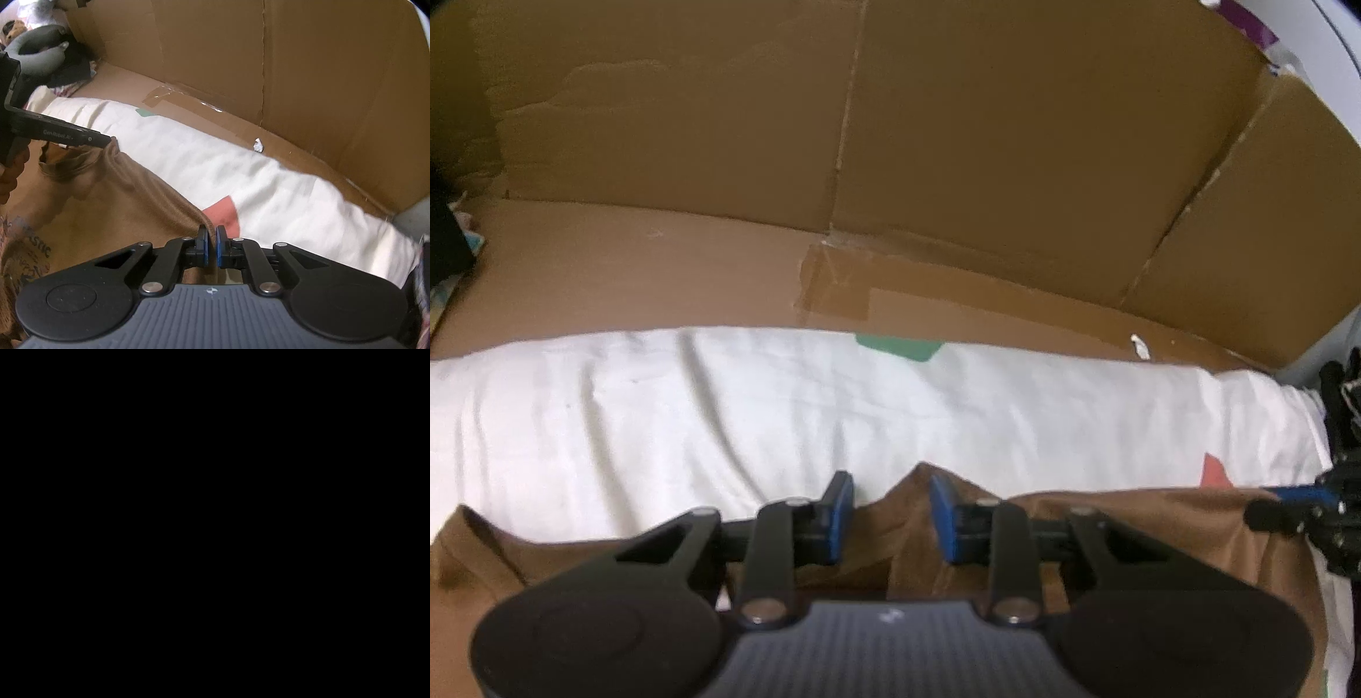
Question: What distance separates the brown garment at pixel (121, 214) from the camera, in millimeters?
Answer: ~173 mm

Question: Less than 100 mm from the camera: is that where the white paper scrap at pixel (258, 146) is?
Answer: no

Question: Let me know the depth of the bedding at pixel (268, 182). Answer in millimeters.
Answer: ~208 mm

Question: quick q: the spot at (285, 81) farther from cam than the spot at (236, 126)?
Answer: no

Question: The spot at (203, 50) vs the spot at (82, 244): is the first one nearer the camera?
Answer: no

